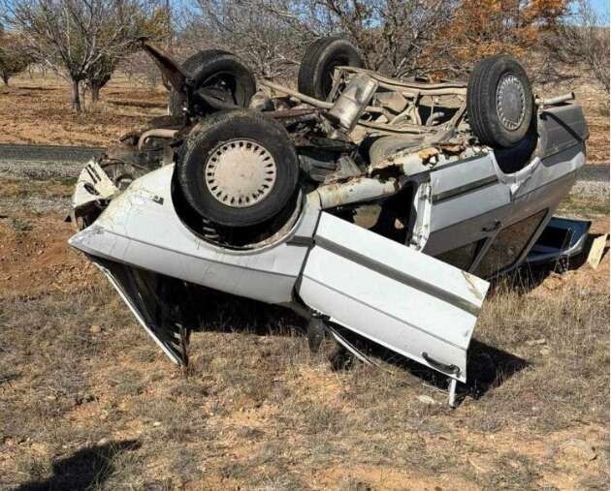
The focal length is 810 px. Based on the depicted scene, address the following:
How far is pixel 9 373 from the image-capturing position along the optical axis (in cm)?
472

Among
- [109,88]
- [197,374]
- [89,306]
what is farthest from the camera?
[109,88]

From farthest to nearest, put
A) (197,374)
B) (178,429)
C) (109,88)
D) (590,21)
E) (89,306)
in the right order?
(109,88), (590,21), (89,306), (197,374), (178,429)

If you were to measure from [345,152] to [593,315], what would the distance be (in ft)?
8.30

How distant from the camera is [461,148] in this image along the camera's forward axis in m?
5.12

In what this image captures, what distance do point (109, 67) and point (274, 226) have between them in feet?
73.5

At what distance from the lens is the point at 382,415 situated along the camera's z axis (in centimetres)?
435

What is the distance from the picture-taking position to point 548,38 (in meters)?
22.8

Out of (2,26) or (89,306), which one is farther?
(2,26)

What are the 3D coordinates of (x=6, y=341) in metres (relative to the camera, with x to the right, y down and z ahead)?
(-1.92, 0.62, 5.20)

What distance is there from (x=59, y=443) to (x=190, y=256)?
1.14 metres

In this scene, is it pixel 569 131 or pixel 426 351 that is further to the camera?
pixel 569 131

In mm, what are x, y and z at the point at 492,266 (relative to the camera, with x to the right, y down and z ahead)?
(1470, 168, 6379)

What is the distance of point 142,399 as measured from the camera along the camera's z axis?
4477 millimetres

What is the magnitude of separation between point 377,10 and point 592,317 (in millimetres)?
8184

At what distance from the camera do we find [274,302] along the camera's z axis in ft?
15.4

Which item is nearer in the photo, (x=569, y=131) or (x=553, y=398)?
(x=553, y=398)

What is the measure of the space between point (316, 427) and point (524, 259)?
344cm

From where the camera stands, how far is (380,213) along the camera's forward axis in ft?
17.0

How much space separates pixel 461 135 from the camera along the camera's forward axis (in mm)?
5438

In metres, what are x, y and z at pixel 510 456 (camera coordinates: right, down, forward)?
(1.00, 1.04, 3.97)

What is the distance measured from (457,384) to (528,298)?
1.95 meters

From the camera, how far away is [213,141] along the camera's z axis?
418 centimetres
